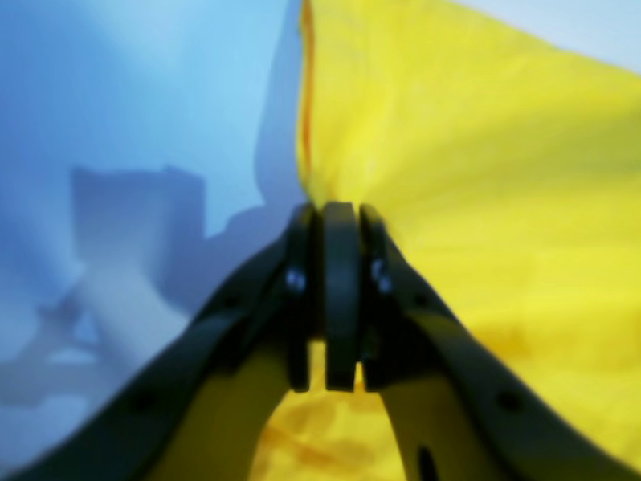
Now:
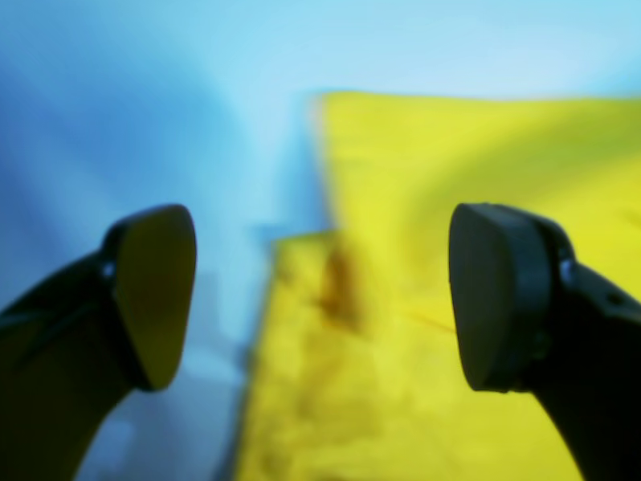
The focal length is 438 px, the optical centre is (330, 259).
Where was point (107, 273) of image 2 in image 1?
on the gripper
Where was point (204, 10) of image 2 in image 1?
[88, 87]
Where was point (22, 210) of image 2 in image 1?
out of view
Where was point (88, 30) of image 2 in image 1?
out of view
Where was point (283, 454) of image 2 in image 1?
out of view
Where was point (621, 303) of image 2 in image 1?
on the gripper
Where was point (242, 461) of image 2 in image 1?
out of view
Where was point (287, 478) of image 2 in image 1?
out of view
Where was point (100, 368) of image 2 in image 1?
on the gripper
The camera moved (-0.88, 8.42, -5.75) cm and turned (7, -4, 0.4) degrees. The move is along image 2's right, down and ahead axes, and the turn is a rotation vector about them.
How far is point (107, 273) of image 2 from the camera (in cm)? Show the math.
Match in image 1: it moves with the camera, so can't triangulate
Depth: about 7.4 cm
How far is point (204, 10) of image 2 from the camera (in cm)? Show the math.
Match in image 1: (88, 87)
Lens distortion: small
Corrected for the turn = (88, 87) rotated by (-7, 4, -0.4) degrees = (134, 152)
Disparity in y = 152 - 10 = 142 px
Pixels from centre = 152 - 259 = -107 px
Depth = (focal length * move down - pixels from centre * move ahead) / disparity = (438 * 8.42 - (-107) * (-5.75)) / 142 = (3687.96 - 615.25) / 142 = 3072.71 / 142 = 21.6 cm
